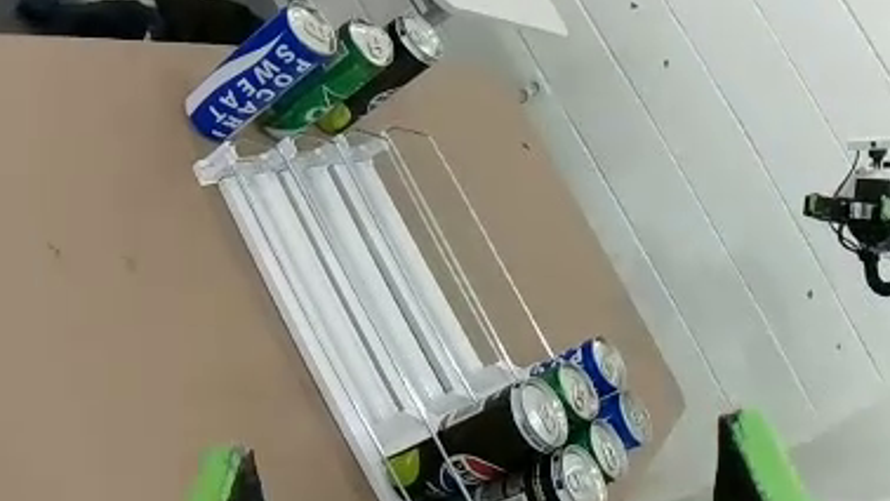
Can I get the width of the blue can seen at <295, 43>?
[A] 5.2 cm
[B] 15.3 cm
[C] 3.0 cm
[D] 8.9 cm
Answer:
[A]
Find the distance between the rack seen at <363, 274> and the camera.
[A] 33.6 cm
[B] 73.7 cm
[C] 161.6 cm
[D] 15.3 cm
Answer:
[B]
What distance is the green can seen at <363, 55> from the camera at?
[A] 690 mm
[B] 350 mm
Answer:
[A]
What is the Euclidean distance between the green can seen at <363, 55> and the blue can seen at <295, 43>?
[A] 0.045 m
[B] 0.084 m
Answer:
[B]
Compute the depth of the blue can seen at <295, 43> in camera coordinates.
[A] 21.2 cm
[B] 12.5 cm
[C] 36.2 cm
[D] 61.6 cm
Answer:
[D]
